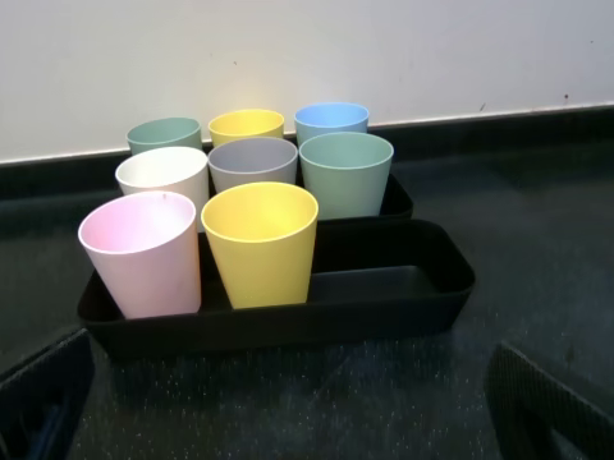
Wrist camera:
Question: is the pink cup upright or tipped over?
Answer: The pink cup is upright.

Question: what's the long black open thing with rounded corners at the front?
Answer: It's a black tray.

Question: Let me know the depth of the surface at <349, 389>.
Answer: 10.1 inches

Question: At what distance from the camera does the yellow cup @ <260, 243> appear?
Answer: 9.5 inches

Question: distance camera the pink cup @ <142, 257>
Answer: 9.5 inches

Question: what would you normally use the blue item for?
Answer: It's normally used for holding drinks.

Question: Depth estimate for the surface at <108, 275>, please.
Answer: 9.8 inches

